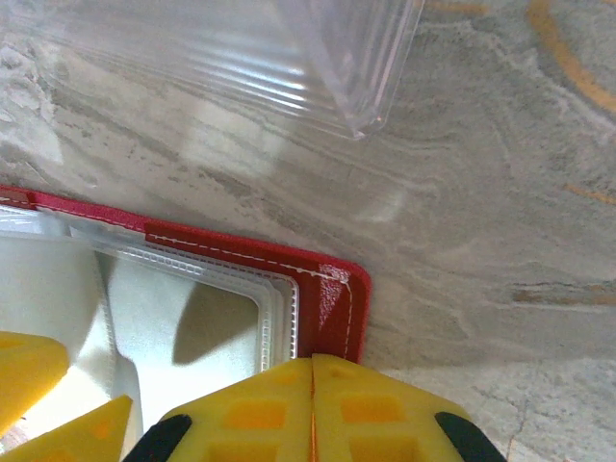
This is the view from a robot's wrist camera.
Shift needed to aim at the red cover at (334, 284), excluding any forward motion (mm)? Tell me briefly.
Just 4 mm to the right and 26 mm up.
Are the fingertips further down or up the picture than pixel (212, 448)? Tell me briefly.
In the picture, the fingertips appear further up.
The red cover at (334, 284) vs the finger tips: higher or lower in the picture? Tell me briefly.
In the picture, the red cover at (334, 284) appears higher than the finger tips.
